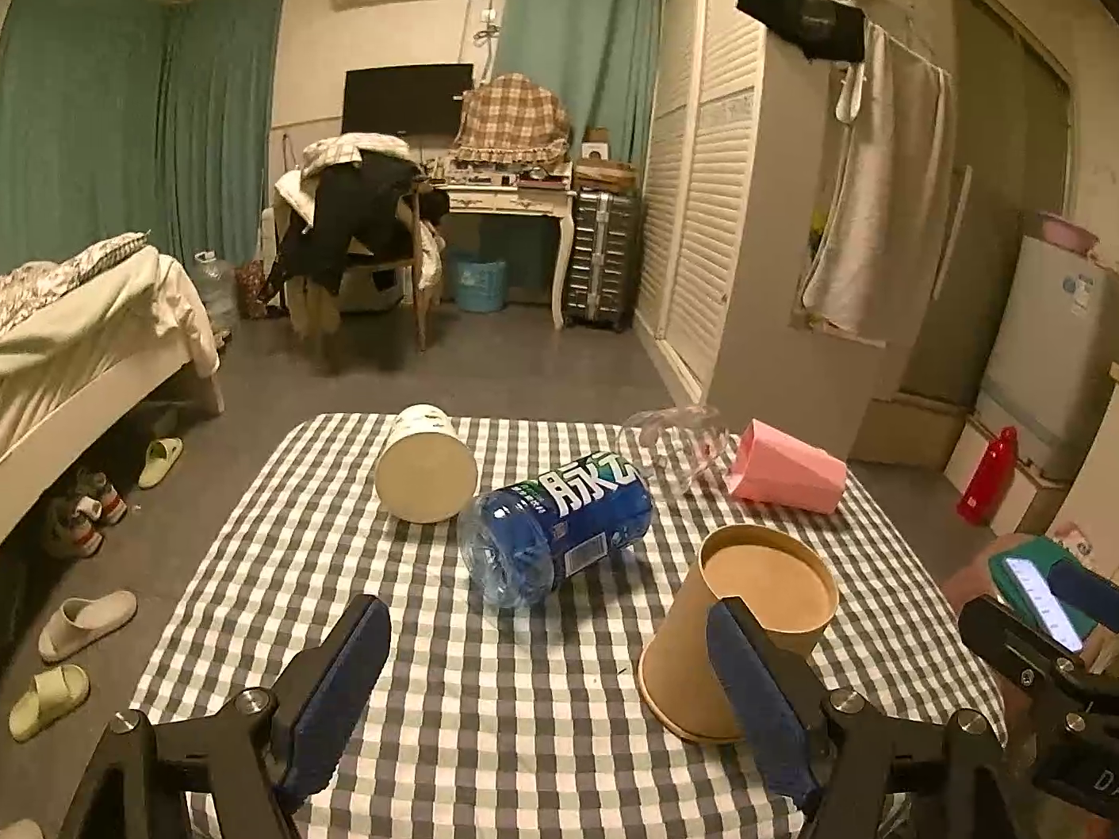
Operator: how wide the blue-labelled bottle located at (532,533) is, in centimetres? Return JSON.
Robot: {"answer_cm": 6.0}
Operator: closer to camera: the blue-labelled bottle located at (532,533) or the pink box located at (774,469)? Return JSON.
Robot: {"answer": "blue-labelled bottle"}
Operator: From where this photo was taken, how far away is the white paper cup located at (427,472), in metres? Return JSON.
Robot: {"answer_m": 0.328}
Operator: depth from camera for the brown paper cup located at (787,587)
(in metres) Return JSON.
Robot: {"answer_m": 0.210}
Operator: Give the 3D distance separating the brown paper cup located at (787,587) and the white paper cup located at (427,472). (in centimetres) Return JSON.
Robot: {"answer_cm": 23.6}
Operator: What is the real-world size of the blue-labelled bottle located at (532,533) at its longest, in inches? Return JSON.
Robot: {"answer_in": 4.8}
